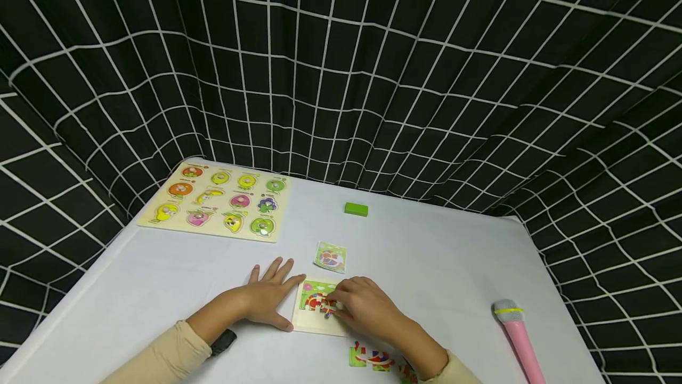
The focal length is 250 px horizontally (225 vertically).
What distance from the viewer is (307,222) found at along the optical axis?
0.616m

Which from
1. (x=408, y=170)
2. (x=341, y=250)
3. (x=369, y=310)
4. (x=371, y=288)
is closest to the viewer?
(x=369, y=310)

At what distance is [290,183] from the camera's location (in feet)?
2.292

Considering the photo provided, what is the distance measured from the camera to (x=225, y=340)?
0.400 meters

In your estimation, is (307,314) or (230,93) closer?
(307,314)

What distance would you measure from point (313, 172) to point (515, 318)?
1.890 ft

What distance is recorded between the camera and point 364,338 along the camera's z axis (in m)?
0.457

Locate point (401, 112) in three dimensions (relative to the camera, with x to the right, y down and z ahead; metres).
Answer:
(0.137, -0.181, 0.524)

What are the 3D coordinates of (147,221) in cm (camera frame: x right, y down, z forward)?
(-40.0, 7.0, 54.0)

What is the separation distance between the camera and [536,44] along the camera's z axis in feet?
1.355

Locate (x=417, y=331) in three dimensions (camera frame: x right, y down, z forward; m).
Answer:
(0.122, 0.230, 0.377)

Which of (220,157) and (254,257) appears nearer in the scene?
(254,257)

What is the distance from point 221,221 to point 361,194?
1.220 ft

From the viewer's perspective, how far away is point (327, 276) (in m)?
0.533

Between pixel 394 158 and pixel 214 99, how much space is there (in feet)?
1.442

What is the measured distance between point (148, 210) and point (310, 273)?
1.282 feet

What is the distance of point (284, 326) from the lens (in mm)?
435

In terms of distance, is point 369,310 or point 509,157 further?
point 509,157

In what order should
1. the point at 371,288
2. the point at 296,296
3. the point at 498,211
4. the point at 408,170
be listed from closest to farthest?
the point at 371,288 < the point at 296,296 < the point at 408,170 < the point at 498,211

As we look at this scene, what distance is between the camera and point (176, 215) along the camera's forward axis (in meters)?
0.561

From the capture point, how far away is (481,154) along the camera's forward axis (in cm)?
63.0

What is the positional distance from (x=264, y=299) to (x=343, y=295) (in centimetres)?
12.9

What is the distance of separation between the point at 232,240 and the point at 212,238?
0.141 ft
